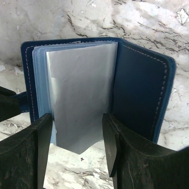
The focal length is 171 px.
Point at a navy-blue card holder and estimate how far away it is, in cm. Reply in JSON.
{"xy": [142, 90], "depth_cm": 11.3}
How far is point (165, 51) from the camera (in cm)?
14.3
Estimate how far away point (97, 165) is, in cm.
21.7
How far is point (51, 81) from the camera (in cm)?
12.6
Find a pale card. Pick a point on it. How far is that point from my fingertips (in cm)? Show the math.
Where the fingertips would meet: at (77, 116), depth ≈ 14.9 cm
Pale card: at (79, 99), depth ≈ 14.0 cm
Ahead = object depth - fingertip depth = 14.0 - 14.9 = -0.9 cm
Right of the fingertips ≈ 0.1 cm
Down from the fingertips ≈ -1.6 cm
Total distance = √(ahead² + right² + down²) = √((-0.9)² + 0.1² + (-1.6)²) = 1.8 cm
